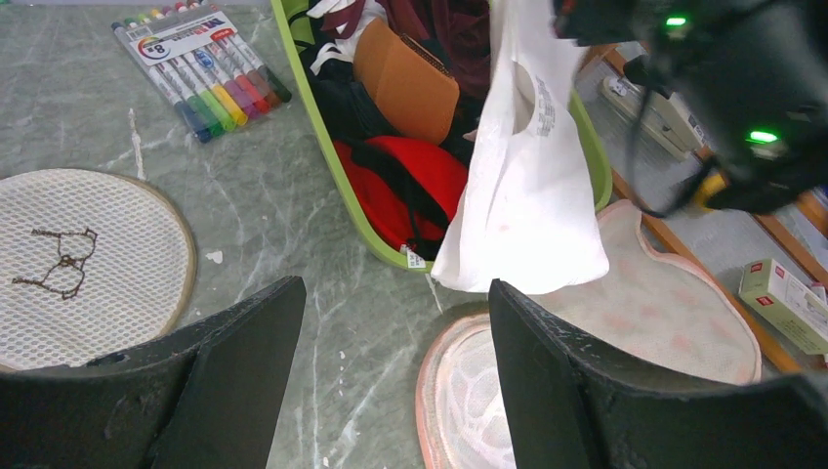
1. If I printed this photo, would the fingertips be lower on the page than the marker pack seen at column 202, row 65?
Yes.
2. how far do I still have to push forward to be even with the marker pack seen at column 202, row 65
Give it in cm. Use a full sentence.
To be level with the marker pack seen at column 202, row 65, the gripper must still advance 29.4 centimeters.
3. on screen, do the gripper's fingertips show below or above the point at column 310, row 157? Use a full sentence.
The gripper's fingertips appear below the point at column 310, row 157 in the picture.
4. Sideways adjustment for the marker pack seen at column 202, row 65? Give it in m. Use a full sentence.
The left-right offset of the marker pack seen at column 202, row 65 with respect to the end effector is 0.197 meters left.
